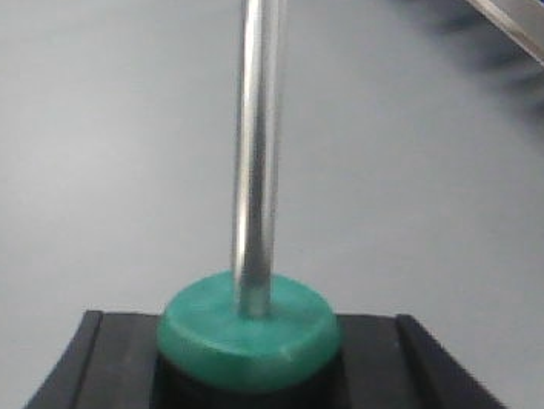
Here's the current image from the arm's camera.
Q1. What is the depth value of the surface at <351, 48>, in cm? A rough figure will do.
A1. about 191 centimetres

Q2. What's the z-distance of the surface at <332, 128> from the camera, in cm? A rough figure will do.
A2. about 172 centimetres

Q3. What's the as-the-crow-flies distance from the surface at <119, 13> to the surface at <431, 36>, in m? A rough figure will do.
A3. about 0.83 metres

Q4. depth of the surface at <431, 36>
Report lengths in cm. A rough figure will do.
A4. about 192 centimetres

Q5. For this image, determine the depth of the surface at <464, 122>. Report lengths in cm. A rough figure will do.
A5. about 171 centimetres

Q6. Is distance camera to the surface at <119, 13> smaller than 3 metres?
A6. yes

